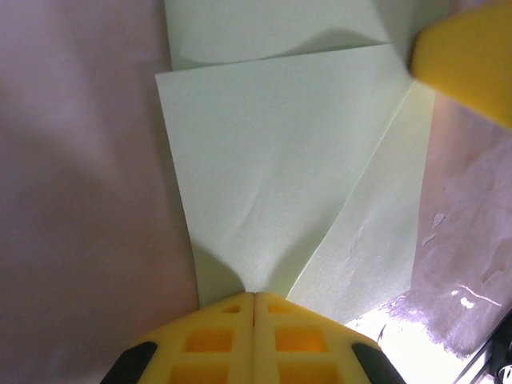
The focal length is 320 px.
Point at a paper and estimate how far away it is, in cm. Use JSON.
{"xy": [274, 138], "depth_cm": 8.2}
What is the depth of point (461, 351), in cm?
20.9
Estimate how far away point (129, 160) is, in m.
0.065
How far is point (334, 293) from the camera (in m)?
0.115
